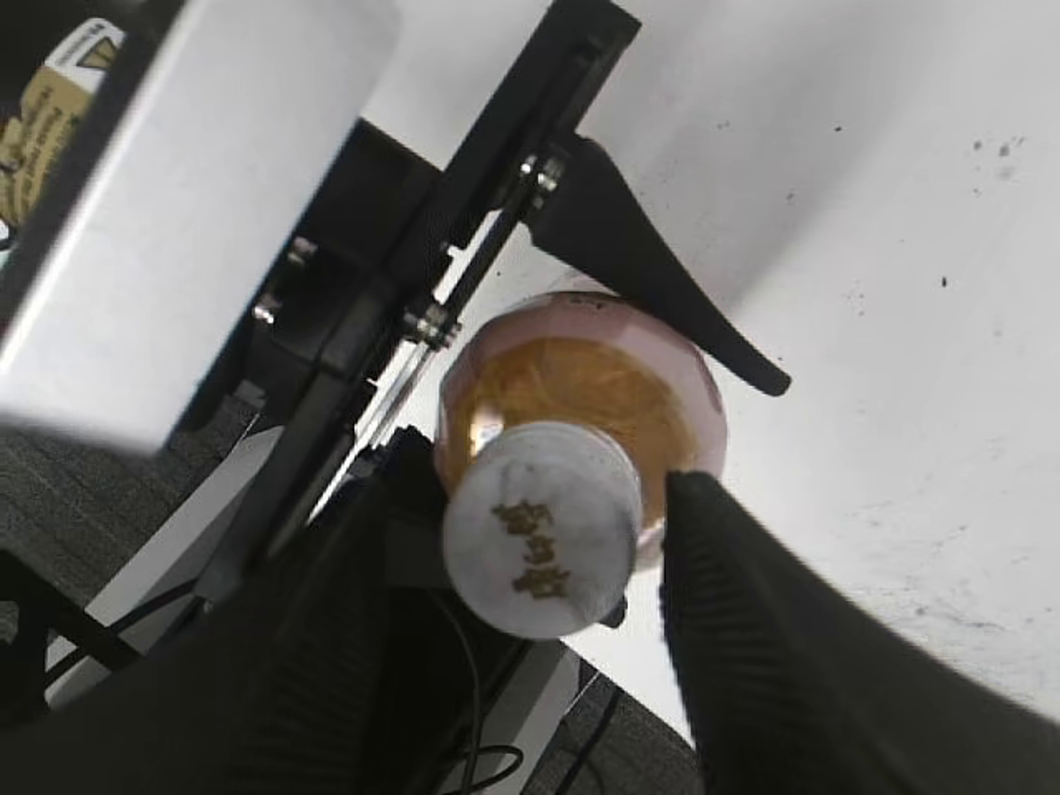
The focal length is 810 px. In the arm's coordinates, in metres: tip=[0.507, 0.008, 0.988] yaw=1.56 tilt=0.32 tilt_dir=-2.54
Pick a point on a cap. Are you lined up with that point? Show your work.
Cap: pixel (539, 527)
Where the gripper would land: (525, 536)
Error right in the picture ≈ 0.002 m
Error up in the picture ≈ 0.002 m
Picture right, in the arm's axes = (cos(yaw), sin(yaw)) = (cos(1.56), sin(1.56)) = (0.011, 1.000)
Picture up, in the arm's axes = (-sin(yaw), cos(yaw)) = (-1.000, 0.011)
Move = error right × picture right + error up × picture up = 0.002 × (0.011, 1.000) + 0.002 × (-1.000, 0.011) = (-0.002, 0.002) m
Goal = tip + move = (0.507, 0.008) + (-0.002, 0.002) = (0.505, 0.010) m
Length of the move = √((-0.002)² + 0.002²) = 0.003 m
Lined up (within 0.02 m)? 0.003 < 0.02, so yes
